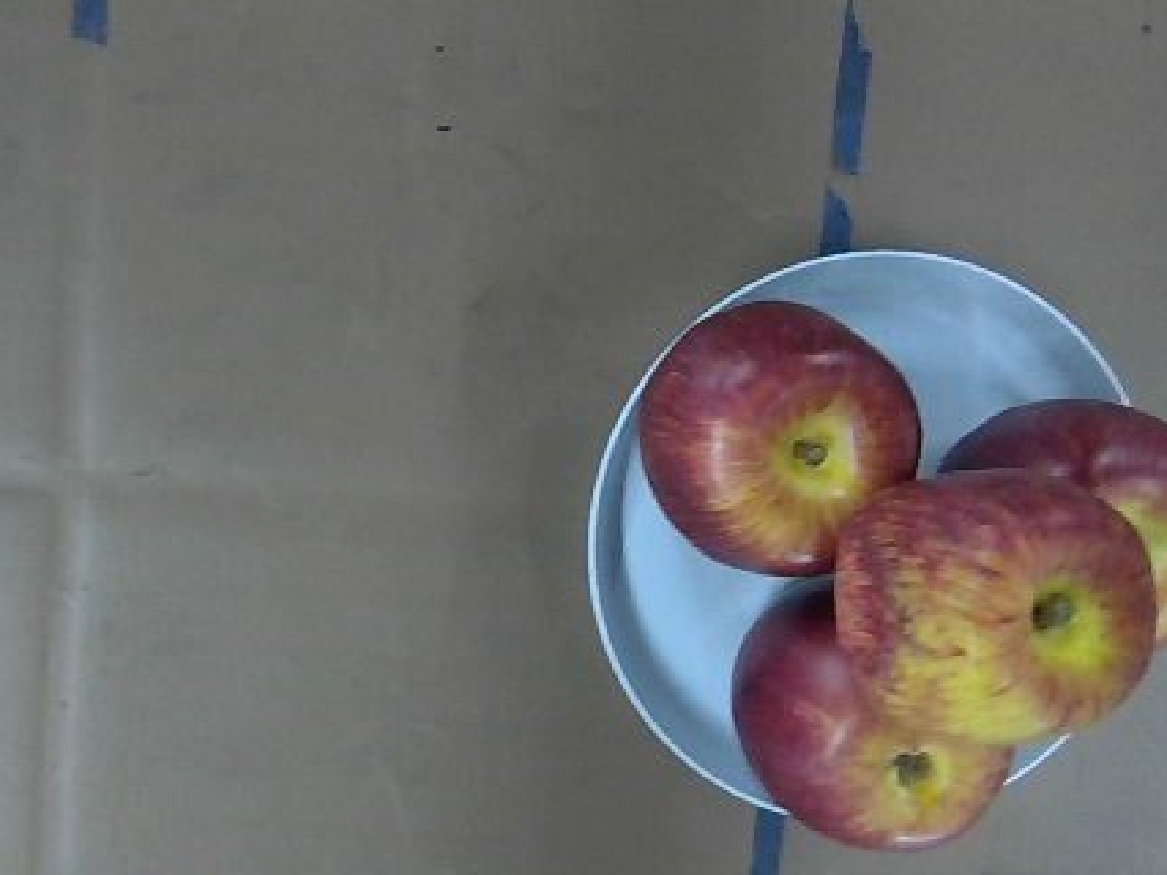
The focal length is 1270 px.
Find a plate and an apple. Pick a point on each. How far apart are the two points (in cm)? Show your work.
Plate: at (979, 343), depth ≈ 40.6 cm
Apple: at (780, 419), depth ≈ 33.8 cm
Difference in the image plane ≈ 8.4 cm
Depth difference = 40.6 - 33.8 = 6.8 cm
Distance = √(difference in the image plane² + depth difference²) = √(8.4² + 6.8²) = 10.8 cm
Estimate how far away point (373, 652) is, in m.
0.41
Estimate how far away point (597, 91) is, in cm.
39.3
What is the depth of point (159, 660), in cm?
40.6
